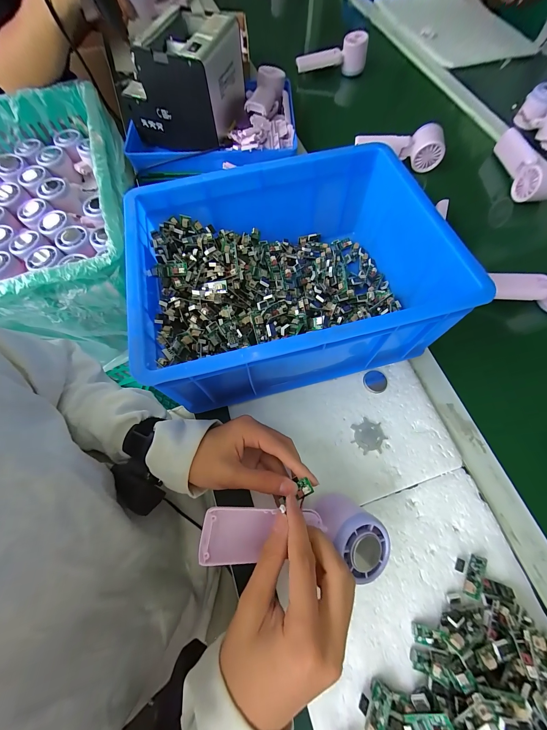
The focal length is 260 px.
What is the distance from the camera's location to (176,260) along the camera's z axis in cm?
29.7

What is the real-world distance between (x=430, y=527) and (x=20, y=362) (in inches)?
18.09

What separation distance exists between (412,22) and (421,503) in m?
1.305

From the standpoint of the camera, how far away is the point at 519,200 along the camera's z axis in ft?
1.516

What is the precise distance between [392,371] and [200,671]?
13.53 inches

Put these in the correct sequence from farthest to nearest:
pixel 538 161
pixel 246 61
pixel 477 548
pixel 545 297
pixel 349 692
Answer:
pixel 246 61
pixel 538 161
pixel 545 297
pixel 477 548
pixel 349 692

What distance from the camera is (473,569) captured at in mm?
261

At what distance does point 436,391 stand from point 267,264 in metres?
0.285

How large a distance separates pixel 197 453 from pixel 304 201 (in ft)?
1.192

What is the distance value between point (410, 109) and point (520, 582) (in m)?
1.134

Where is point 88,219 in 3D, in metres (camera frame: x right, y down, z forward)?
(-0.333, -0.261, 0.463)

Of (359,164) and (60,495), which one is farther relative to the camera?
(359,164)

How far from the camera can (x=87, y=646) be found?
0.200 m

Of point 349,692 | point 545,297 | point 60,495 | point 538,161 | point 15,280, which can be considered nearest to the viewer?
point 60,495

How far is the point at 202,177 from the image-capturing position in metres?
0.310

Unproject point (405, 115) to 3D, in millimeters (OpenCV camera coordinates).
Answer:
(408, -772, 797)

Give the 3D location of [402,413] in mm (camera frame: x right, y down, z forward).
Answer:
(163, 62, 325)

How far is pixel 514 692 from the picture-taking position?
21.5cm

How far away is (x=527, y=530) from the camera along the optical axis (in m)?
0.291

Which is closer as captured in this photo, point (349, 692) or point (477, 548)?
point (349, 692)

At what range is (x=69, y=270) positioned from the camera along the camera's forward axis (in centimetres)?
33.7

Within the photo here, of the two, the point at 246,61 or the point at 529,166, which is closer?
the point at 529,166

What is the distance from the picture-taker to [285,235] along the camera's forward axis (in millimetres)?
422
